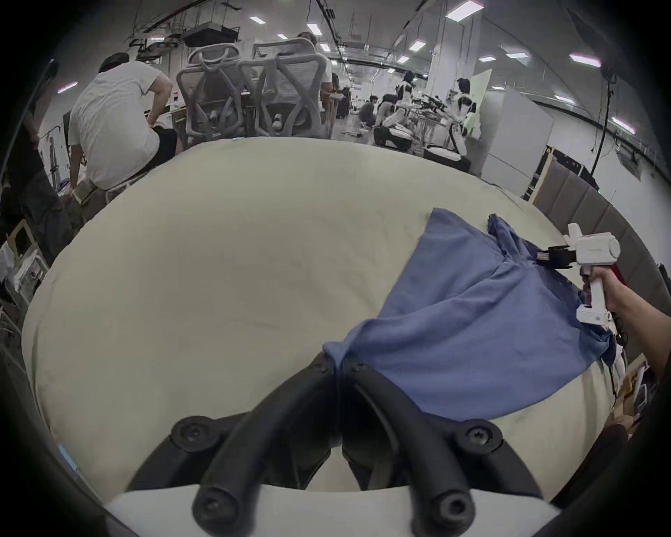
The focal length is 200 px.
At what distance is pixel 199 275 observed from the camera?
216 millimetres

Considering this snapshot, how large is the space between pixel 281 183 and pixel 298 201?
0.326 ft

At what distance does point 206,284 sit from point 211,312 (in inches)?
1.66

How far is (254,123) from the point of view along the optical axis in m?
1.077

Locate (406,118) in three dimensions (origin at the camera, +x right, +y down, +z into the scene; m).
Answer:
(1.274, -2.710, 2.774)

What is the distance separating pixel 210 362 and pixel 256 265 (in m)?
0.126

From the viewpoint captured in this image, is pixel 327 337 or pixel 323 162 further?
pixel 323 162

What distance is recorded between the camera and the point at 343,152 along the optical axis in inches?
24.93

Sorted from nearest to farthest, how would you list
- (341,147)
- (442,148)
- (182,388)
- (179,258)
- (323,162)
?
(182,388) → (179,258) → (323,162) → (341,147) → (442,148)

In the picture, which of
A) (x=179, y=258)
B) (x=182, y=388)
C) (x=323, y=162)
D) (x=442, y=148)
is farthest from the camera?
(x=442, y=148)

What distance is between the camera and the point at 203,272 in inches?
8.67

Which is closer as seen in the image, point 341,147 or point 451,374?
point 451,374

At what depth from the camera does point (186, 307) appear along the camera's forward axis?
18.5 centimetres

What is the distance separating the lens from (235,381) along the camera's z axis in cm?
14.4

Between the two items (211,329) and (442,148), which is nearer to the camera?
(211,329)

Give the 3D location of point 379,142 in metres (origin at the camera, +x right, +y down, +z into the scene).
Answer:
(0.780, -2.259, 3.028)

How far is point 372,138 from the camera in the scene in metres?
3.357

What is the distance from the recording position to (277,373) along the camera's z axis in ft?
0.508

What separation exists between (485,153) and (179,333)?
3669 mm

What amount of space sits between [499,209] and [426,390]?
2.291ft

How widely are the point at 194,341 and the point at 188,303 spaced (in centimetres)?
5.1

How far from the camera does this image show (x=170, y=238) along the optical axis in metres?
0.260

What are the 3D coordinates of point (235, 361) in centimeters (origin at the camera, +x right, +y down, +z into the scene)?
(-9.3, 8.6, 15.6)
